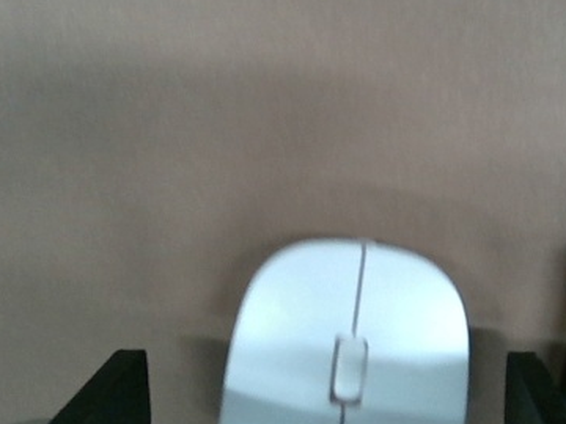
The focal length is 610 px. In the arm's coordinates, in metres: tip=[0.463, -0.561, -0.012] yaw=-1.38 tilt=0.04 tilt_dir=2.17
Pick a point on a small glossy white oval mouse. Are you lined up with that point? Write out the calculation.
Small glossy white oval mouse: pixel (341, 398)
Going straight down, the gripper lands at: (328, 398)
Offset right in the image ≈ 0.006 m
Offset up in the image ≈ 0.016 m
Image right, in the arm's axes = (cos(yaw), sin(yaw)) = (cos(-1.38), sin(-1.38)) = (0.190, -0.982)
Image up, in the arm's axes = (-sin(yaw), cos(yaw)) = (0.982, 0.190)
Move = offset right · image right + offset up · image up = 0.006 · (0.190, -0.982) + 0.016 · (0.982, 0.190) = (0.017, -0.003) m
New position = tip + move = (0.463, -0.561) + (0.017, -0.003) = (0.480, -0.564) m
Length of the move = √(0.017² + (-0.003)²) = 0.017 m
Lined up (within 0.02 m)? 0.017 < 0.02, so yes
